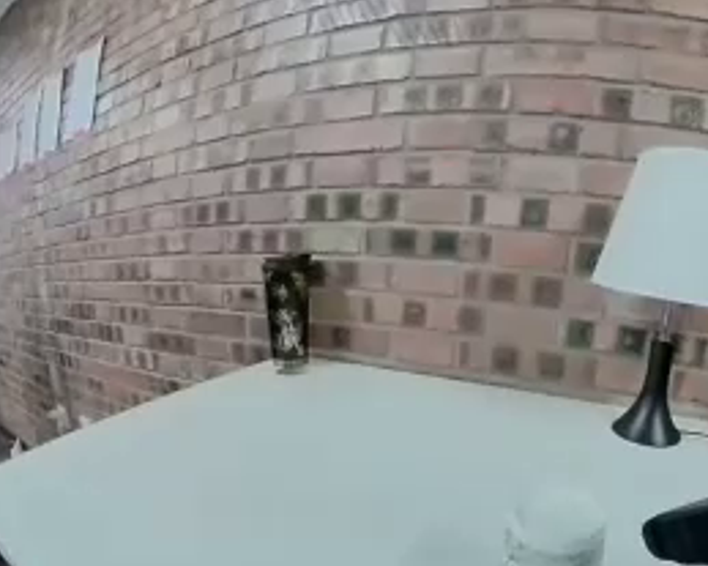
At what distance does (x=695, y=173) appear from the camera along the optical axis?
1.110ft

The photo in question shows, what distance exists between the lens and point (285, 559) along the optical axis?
0.931 feet

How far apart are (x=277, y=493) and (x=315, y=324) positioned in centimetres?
50.3

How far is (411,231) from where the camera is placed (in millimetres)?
741

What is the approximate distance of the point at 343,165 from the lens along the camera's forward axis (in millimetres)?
819

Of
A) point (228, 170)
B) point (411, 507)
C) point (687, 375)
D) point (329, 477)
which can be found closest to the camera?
point (411, 507)

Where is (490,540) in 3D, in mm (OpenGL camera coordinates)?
(94, -202, -274)

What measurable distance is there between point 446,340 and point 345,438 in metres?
0.291

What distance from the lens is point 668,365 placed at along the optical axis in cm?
40.9

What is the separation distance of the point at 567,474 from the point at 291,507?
0.918 feet

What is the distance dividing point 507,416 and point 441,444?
5.04 inches

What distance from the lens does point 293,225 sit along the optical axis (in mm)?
888

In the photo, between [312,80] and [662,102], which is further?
[312,80]

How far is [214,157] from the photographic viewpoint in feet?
3.347

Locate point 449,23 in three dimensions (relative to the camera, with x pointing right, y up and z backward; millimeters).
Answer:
(126, 455, -701)

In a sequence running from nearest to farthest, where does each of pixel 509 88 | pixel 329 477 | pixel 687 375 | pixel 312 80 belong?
pixel 329 477 → pixel 687 375 → pixel 509 88 → pixel 312 80

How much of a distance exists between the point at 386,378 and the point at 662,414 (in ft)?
1.493

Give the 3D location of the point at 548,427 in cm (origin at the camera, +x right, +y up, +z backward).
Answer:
(24.6, -18.7, -47.9)

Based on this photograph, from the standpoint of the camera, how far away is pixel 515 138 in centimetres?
63.5

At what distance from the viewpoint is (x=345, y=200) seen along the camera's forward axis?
0.816 metres

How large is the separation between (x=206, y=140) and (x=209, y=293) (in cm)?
34.3

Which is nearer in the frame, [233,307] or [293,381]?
[293,381]

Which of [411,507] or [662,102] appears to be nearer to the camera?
[411,507]
